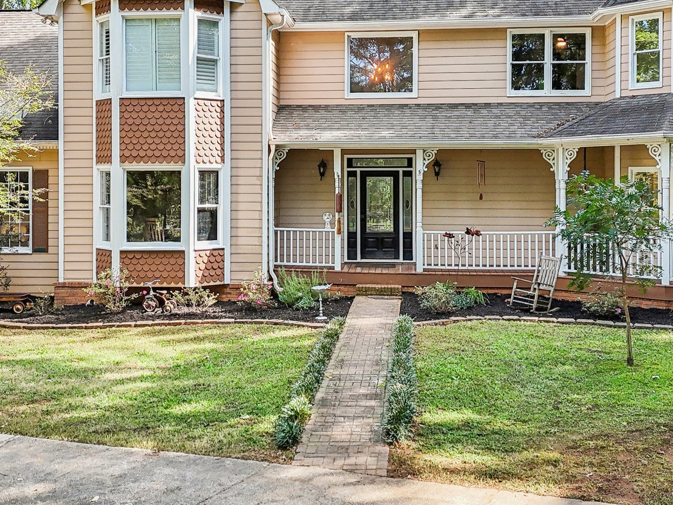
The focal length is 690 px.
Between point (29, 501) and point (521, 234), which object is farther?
point (521, 234)

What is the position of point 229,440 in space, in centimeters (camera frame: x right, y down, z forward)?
(-104, 181, 692)

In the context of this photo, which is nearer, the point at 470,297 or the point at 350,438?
the point at 350,438

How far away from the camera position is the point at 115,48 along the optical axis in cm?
1313

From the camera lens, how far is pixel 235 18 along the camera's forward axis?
13.9 metres

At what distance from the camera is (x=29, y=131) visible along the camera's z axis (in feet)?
48.8

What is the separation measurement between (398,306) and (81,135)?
7.53m

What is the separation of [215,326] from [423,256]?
5225 millimetres

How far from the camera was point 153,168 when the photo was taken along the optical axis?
528 inches

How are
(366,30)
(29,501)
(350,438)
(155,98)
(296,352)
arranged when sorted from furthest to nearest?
1. (366,30)
2. (155,98)
3. (296,352)
4. (350,438)
5. (29,501)

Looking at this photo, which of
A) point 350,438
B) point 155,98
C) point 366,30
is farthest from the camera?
point 366,30

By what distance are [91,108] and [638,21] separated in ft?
39.1

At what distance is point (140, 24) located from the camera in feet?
43.5

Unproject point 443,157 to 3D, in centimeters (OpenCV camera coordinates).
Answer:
(255, -229, 1624)

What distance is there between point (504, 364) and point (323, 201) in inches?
306

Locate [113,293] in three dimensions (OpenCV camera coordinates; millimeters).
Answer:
(-4374, 785, 13564)

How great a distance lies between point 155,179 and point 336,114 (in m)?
4.48

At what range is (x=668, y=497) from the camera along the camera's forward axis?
568cm

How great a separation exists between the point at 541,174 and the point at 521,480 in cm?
1120

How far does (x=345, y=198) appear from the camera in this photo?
652 inches

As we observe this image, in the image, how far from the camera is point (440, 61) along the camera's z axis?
52.4ft

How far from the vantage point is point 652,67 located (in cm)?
1456

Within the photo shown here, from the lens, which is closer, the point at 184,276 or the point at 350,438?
the point at 350,438
